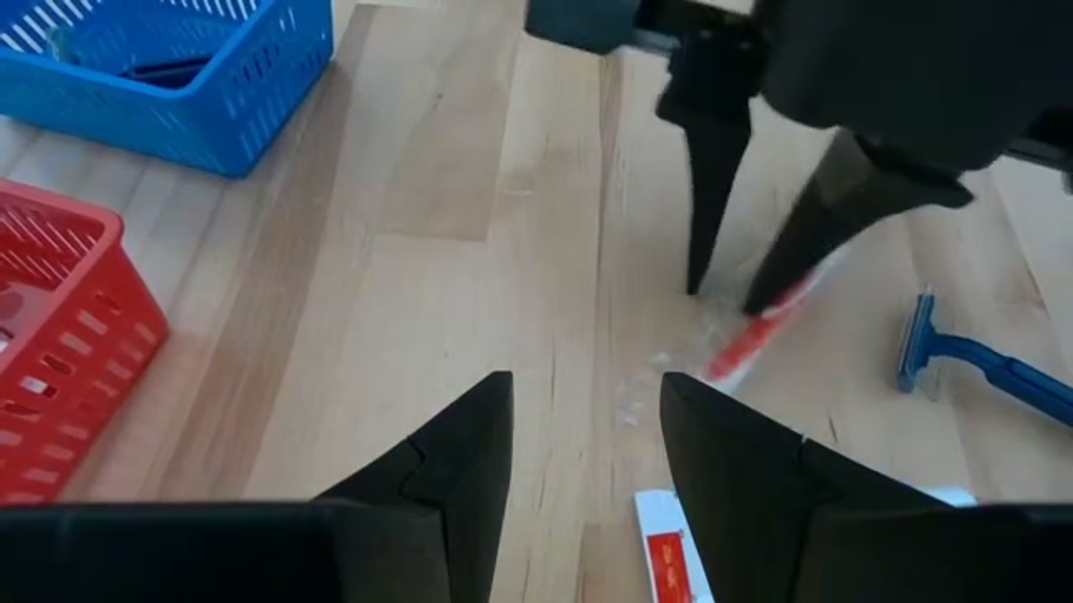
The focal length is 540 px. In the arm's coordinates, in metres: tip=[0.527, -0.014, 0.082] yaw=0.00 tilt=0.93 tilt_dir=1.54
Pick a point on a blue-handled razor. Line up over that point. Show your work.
Blue-handled razor: at (1011, 376)
Where the gripper would land: (564, 500)
Offset right in the image: about 0.158 m
Offset up in the image: about 0.040 m
Image right, in the arm's axes = (cos(yaw), sin(yaw)) = (cos(0.00), sin(0.00)) = (1.000, 0.000)
Image up, in the arm's axes = (-sin(yaw), cos(yaw)) = (0.000, 1.000)
Move = offset right * image right + offset up * image up = 0.158 * (1.000, 0.000) + 0.040 * (0.000, 1.000) = (0.158, 0.040) m
Target = tip + move = (0.527, -0.014) + (0.158, 0.040) = (0.685, 0.026) m
Length of the move = sqrt(0.158^2 + 0.040^2) = 0.163 m
Lined up to begin with (within 0.02 m)? 0.163 >= 0.02, so no
